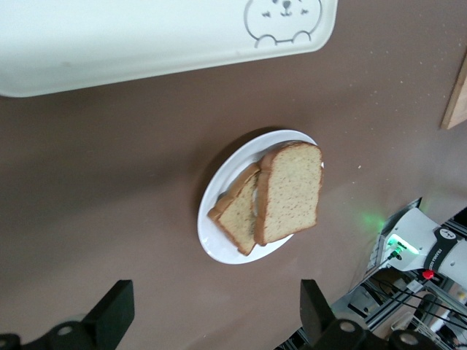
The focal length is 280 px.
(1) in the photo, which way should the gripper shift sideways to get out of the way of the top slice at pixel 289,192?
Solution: left
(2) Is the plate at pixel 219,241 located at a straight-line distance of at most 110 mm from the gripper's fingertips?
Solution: no
